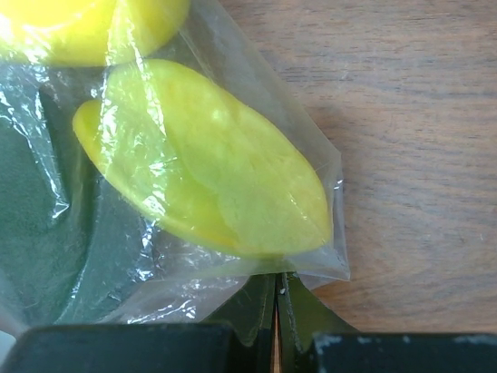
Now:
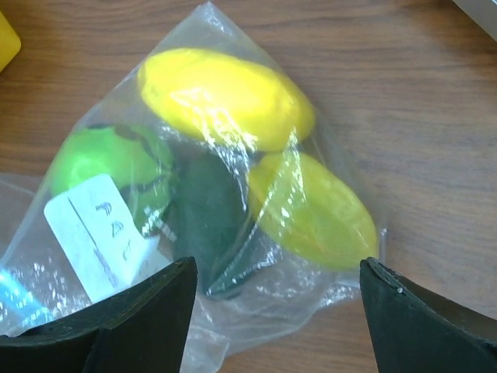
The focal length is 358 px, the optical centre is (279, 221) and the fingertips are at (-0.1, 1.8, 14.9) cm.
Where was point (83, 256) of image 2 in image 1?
out of view
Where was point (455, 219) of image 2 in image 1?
[448, 149]
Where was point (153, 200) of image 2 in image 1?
out of view
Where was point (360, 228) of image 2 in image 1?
[295, 192]
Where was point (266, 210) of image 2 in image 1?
[109, 182]
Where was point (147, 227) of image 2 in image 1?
out of view
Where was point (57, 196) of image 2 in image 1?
out of view
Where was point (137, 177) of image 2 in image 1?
out of view
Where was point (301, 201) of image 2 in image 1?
[171, 156]
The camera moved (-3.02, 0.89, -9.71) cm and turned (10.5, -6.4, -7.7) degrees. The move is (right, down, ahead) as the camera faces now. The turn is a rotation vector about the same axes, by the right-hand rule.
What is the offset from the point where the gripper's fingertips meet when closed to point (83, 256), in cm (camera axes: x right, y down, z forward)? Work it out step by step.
Same point in image 1: out of view, so can't triangulate
Estimated depth ≈ 18.4 cm
Right of the camera = (x - centre x) * depth / focal length = (83 - 279) * 18.4 / 358 = -10.1 cm
Down from the camera = (y - centre y) * depth / focal length = (256 - 221) * 18.4 / 358 = 1.8 cm
Offset = (right, down, depth) - fingertips = (-10.1, 1.8, 18.4) - (-0.1, 1.8, 14.9) = (-10.0, 0.0, 3.5) cm
Would the fingertips close on that exact spot? no
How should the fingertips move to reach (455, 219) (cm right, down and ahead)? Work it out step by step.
Same point in image 1: (448, 149)
Lens distortion: small
Corrected for the turn = (448, 149) rotated by (-10.5, 6.4, 7.7) degrees = (501, 240)
Disparity in x = 501 - 455 = 46 px
Pixels from centre = 501 - 279 = 222 px
Depth = (focal length * move right - pixels from centre * move ahead) / disparity = (358 * (-3.02) - 222 * (-9.71)) / 46 = (-1081.16 - (-2155.62)) / 46 = 1074.46 / 46 = 23.4 cm
Right of the camera ≈ 11.7 cm
Down from the camera ≈ -0.2 cm
Offset = (right, down, depth) - fingertips = (11.7, -0.2, 23.4) - (-0.1, 1.8, 14.9) = (11.8, -2.0, 8.5) cm
Would the fingertips close on that exact spot? no
